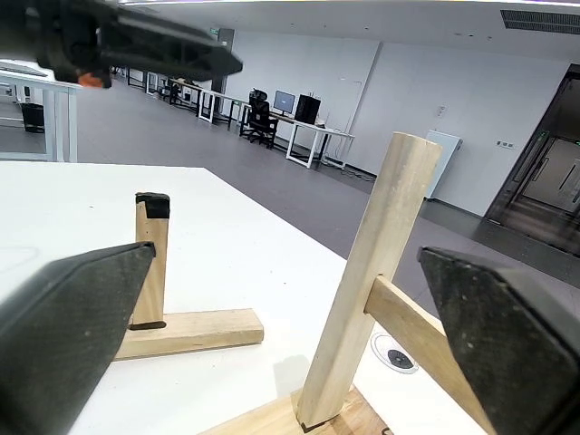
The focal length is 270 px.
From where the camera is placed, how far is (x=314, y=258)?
0.49 meters

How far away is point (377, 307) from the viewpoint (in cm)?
17.8

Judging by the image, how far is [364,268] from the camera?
0.18 meters

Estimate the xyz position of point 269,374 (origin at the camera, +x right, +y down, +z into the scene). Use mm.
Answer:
(-18, 132, 256)

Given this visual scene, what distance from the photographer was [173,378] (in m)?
0.23

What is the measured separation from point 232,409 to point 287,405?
0.04 metres

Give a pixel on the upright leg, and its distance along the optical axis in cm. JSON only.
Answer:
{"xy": [377, 272], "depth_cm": 18.1}

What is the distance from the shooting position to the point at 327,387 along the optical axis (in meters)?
0.19

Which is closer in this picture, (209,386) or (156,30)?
(156,30)

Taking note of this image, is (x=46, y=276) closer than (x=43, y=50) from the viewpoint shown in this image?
Yes

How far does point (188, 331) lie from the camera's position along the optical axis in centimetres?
25.7

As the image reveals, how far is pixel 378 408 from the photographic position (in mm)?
256

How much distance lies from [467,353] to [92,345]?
3.57 inches

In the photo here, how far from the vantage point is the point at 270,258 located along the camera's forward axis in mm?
446

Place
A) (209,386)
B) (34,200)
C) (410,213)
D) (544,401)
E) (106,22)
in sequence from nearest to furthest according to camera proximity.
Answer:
(544,401)
(106,22)
(410,213)
(209,386)
(34,200)

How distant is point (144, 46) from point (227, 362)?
0.24m

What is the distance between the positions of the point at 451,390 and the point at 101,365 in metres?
0.15

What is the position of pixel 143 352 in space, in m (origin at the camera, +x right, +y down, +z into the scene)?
(-0.124, 0.102, 0.235)
